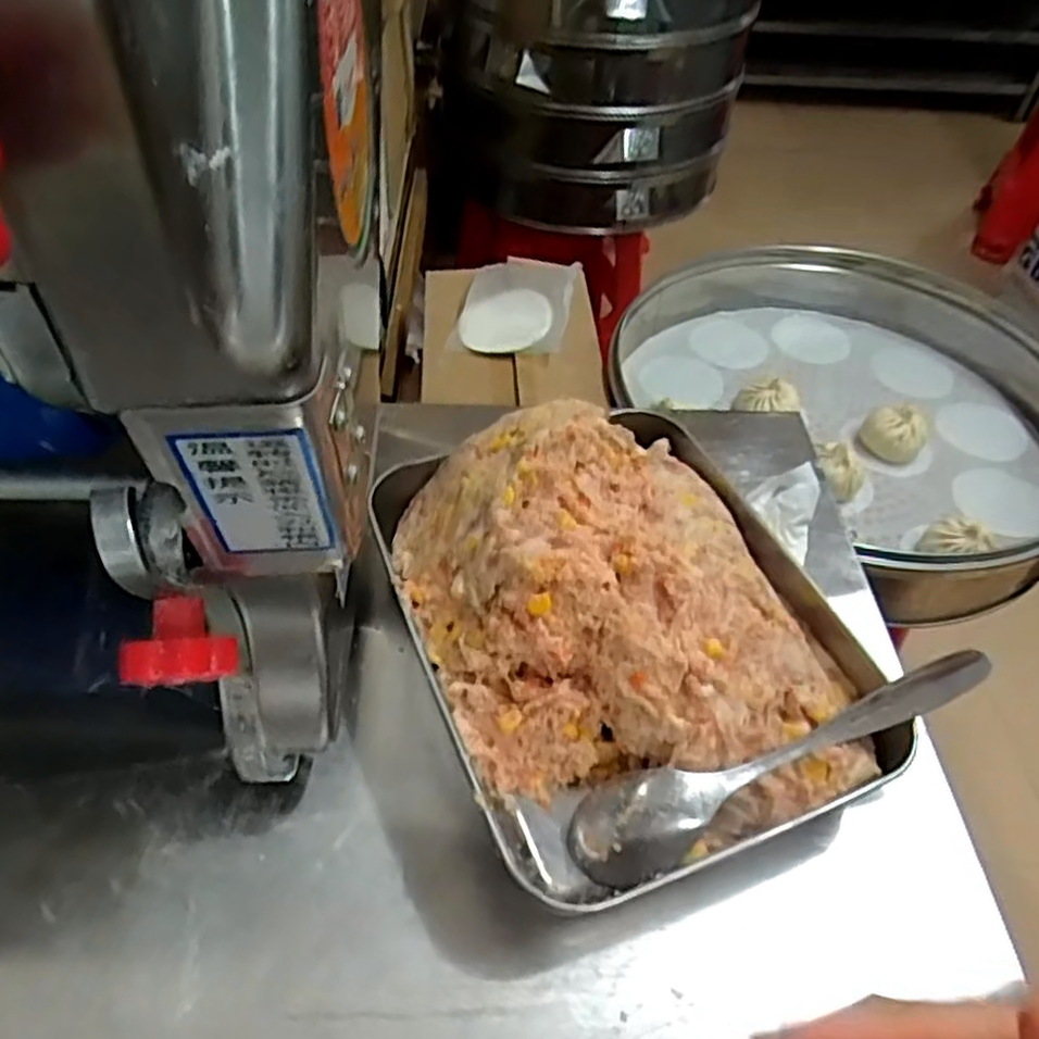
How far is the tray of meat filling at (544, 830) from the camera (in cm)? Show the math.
Opposite edges: (428, 454), (616, 906)
Actual span across the view ≈ 24.2 cm
Apparent span = √((616 − 428)² + (906 − 454)²) = 490 px
Focal length ≈ 780 px
Depth = focal length × actual span ÷ apparent span = 780 × 24.2 ÷ 490 = 38.5 cm
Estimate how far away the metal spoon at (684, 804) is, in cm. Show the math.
Opposite edges: (572, 856), (992, 665)
Actual span across the view ≈ 20.0 cm
Apparent span = √((992 − 572)² + (856 − 665)²) = 461 px
Depth = focal length × actual span ÷ apparent span = 780 × 20.0 ÷ 461 = 33.8 cm
